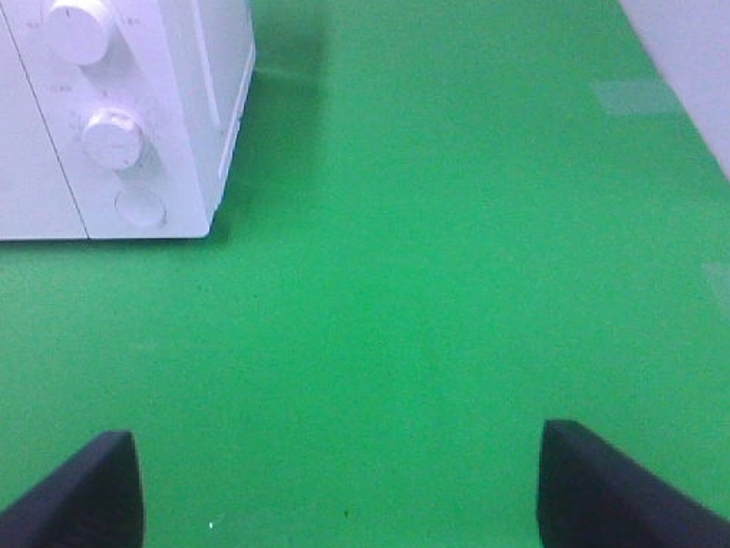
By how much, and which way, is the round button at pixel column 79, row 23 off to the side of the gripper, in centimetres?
Just about 13.5 cm left.
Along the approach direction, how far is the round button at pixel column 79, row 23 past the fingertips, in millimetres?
335 mm in the pointing direction.
